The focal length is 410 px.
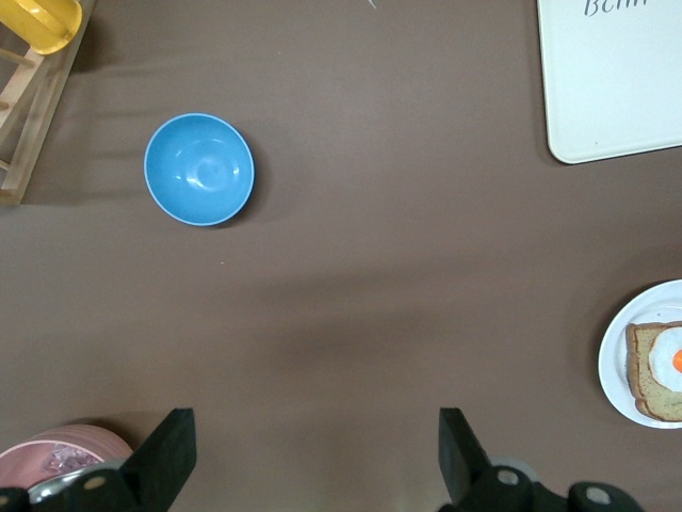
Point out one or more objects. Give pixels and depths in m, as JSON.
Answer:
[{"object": "plate", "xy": [623, 357], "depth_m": 0.588}]

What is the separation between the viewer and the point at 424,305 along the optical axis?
58.4cm

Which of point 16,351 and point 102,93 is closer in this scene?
point 102,93

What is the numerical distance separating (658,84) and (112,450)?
874 mm

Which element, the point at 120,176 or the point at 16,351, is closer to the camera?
the point at 120,176

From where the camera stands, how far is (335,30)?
520 millimetres

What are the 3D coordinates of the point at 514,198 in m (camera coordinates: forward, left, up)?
(0.558, -0.230, 0.084)

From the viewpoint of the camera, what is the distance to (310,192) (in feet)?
1.824

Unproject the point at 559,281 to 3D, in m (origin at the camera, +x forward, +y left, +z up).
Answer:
(0.579, -0.304, -0.029)

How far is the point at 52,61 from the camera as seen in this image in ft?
1.647

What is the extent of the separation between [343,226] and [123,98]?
333 mm

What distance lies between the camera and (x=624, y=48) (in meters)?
0.524

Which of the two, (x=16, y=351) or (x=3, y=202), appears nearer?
(x=3, y=202)

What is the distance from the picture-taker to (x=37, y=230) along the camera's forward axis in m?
0.564

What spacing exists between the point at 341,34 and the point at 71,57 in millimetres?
341

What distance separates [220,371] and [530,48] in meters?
0.608

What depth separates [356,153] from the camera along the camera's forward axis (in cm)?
54.7

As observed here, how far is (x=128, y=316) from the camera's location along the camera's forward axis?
1.923 feet
